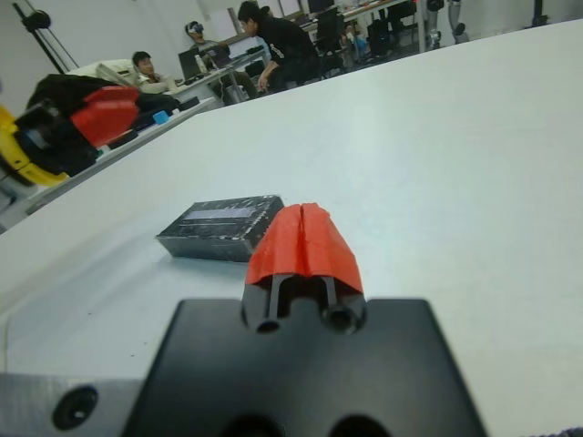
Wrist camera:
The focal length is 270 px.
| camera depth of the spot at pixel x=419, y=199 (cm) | 20 |
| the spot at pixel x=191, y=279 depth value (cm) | 22 |
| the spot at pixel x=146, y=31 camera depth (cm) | 233 |
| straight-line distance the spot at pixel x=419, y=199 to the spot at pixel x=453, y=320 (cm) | 10 |
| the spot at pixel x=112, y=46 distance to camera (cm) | 217 |
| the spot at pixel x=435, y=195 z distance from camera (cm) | 20 |
